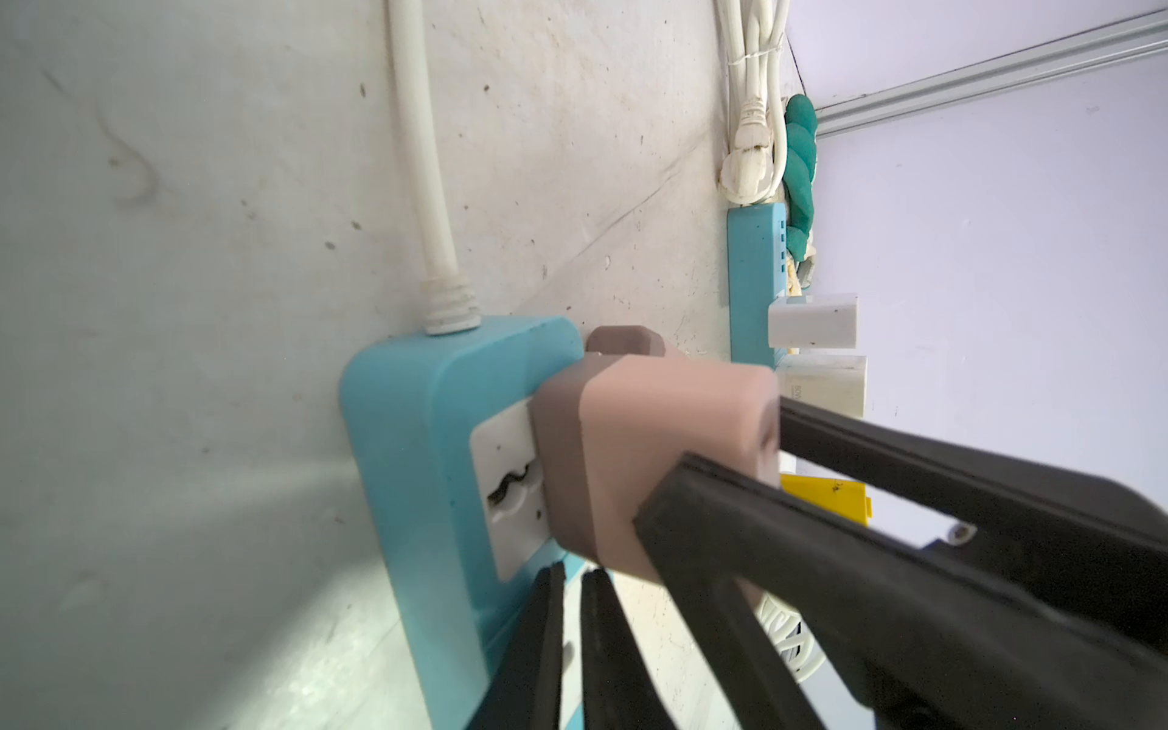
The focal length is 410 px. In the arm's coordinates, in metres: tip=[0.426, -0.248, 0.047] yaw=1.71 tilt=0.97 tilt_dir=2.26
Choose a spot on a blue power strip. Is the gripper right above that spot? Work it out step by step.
Blue power strip: at (423, 386)
Going straight down, the gripper lands at: (575, 591)
Offset right in the picture ≈ -0.034 m
Offset up in the picture ≈ 0.047 m
Picture right, in the arm's axes = (cos(yaw), sin(yaw)) = (cos(1.71), sin(1.71)) = (-0.139, 0.990)
Picture up, in the arm's axes = (-sin(yaw), cos(yaw)) = (-0.990, -0.139)
Move = offset right * picture right + offset up * picture up = -0.034 * (-0.139, 0.990) + 0.047 * (-0.990, -0.139) = (-0.042, -0.040) m
Goal = tip + move = (0.426, -0.248) + (-0.042, -0.040) = (0.384, -0.288) m
Distance to move = sqrt((-0.042)^2 + (-0.040)^2) = 0.058 m
Lined up (within 0.02 m)? 0.058 >= 0.02, so no
